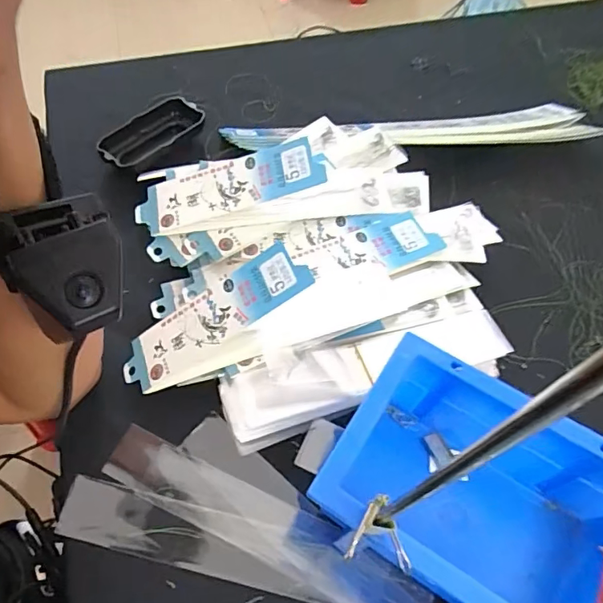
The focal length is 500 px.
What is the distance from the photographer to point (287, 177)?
40.5cm

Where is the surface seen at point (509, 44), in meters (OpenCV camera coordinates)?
(0.258, -0.328, 0.696)

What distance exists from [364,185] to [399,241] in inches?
2.44

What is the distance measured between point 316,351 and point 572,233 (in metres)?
0.28

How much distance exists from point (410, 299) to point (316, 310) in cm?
8.3

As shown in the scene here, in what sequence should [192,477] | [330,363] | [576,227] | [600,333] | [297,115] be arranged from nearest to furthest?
[192,477], [330,363], [600,333], [576,227], [297,115]

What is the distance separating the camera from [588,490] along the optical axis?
1.123 feet

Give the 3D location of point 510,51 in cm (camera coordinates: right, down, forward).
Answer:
(25.5, -31.4, 68.7)

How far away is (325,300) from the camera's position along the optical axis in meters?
0.41

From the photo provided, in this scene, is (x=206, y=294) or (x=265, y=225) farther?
(x=265, y=225)

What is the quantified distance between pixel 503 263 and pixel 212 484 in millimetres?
318

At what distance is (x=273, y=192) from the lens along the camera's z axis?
0.41 m

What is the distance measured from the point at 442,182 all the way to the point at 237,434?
305mm

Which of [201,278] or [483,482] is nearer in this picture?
[483,482]

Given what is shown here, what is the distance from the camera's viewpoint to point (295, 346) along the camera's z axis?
15.07 inches

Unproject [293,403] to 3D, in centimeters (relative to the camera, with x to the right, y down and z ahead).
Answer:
(-0.9, 7.8, 38.5)

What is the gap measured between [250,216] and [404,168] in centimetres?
16.2

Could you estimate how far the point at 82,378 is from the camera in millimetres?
321

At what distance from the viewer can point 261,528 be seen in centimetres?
33.7

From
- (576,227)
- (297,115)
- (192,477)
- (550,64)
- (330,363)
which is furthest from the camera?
(550,64)

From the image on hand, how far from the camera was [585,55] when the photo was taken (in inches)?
26.72

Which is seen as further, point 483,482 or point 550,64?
point 550,64

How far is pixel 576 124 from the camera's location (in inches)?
22.65
